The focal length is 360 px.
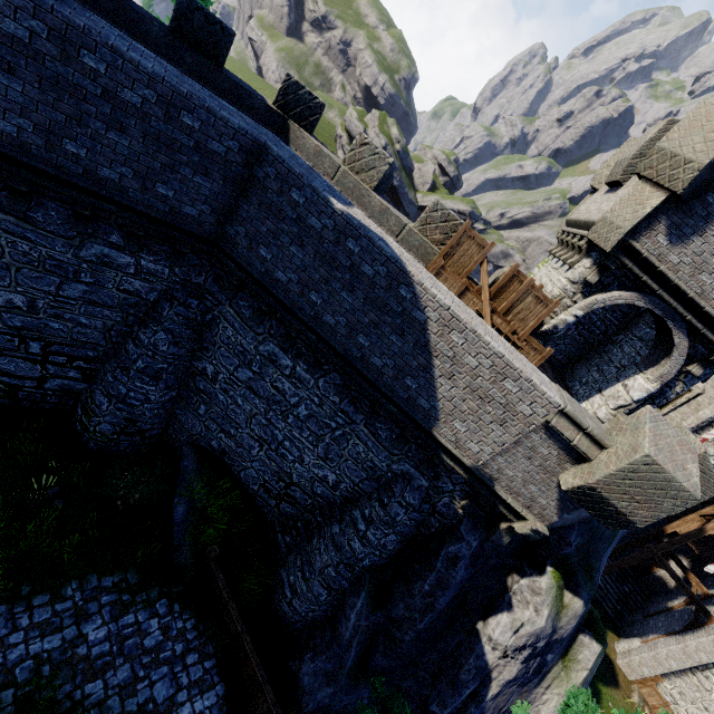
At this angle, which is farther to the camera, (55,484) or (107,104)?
(55,484)

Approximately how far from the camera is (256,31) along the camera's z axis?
71.4 metres

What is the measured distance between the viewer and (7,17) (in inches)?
207

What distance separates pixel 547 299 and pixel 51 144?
468 inches

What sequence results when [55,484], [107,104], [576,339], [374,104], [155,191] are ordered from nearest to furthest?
[107,104]
[155,191]
[55,484]
[576,339]
[374,104]

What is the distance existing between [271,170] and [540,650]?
14.1 meters

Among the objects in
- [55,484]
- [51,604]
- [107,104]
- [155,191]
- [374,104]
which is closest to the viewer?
[107,104]

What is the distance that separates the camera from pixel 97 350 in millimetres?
10406

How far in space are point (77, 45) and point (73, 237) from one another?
151 inches

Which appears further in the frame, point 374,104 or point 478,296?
point 374,104

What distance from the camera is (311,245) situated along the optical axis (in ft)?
25.8

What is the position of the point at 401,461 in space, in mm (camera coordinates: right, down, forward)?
(1207, 2858, 9781)

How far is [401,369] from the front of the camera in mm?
8250

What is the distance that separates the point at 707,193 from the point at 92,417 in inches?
691

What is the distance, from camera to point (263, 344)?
32.3 ft

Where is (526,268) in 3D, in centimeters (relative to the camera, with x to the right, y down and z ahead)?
(3234, -1697, 6831)

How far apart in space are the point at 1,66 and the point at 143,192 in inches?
95.2

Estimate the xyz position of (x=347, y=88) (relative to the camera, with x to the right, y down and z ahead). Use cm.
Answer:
(-197, -5576, 7419)

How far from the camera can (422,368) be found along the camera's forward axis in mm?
8062

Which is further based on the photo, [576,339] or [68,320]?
[576,339]

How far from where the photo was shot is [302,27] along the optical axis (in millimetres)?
71500

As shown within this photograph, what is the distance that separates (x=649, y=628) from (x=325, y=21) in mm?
98655

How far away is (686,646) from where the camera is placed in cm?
1834
